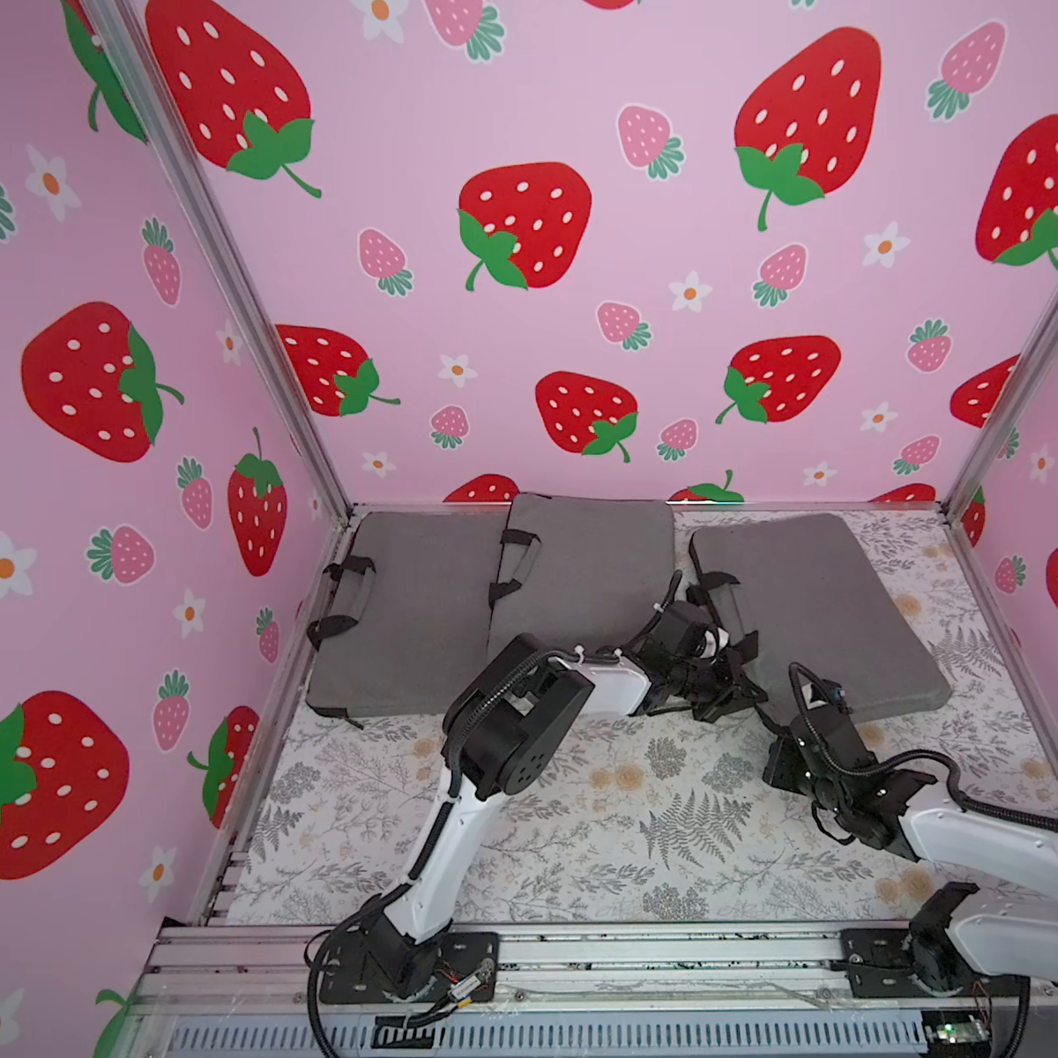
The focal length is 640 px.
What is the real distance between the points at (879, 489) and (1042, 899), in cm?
88.8
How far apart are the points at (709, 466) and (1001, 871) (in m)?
0.813
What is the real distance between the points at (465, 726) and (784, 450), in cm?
81.8
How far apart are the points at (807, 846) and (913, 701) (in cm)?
27.5
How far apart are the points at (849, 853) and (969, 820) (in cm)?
31.1
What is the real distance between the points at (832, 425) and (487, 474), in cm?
63.9
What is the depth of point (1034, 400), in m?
1.054
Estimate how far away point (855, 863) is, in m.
0.832
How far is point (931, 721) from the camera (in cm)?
95.7
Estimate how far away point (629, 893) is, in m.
0.810
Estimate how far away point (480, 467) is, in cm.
120.4
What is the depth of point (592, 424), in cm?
114.2
